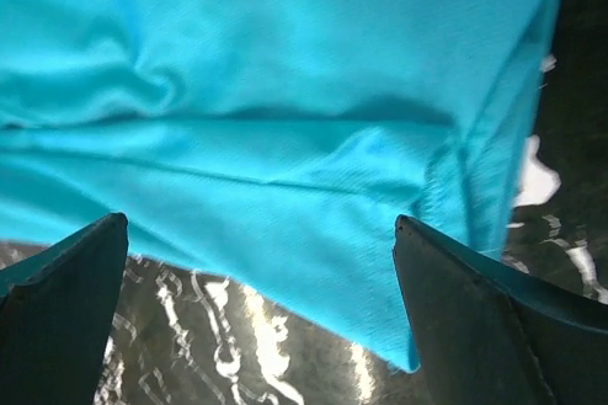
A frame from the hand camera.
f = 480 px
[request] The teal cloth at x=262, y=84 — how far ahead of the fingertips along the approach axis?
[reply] 0.079 m
